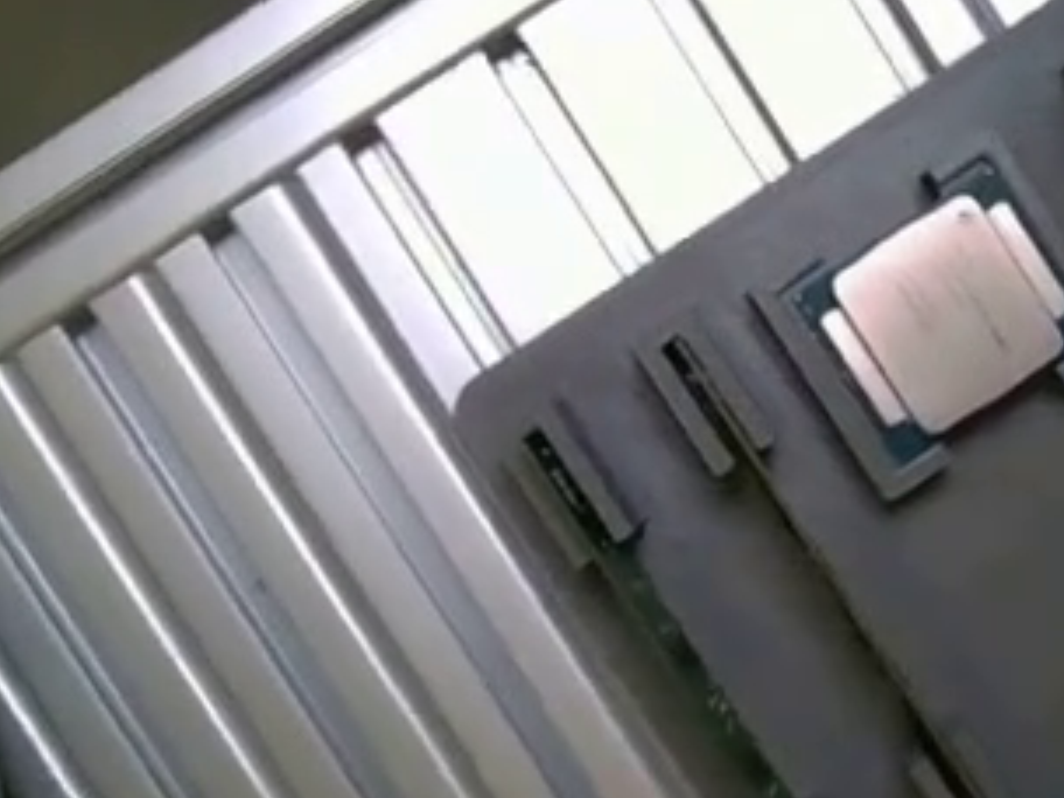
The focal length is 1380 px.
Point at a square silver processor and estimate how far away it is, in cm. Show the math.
Position in the image: (946, 313)
Endpoints: (854, 376), (1042, 254)
Apparent size = √((1042 − 854)² + (376 − 254)²) = 224 px
Real size ≈ 4.9 cm
Depth = focal length × real size ÷ apparent size = 1380 × 4.9 ÷ 224 = 30.2 cm
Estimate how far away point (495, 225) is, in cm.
32.6
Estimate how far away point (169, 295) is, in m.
0.330
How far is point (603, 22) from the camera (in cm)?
32.4
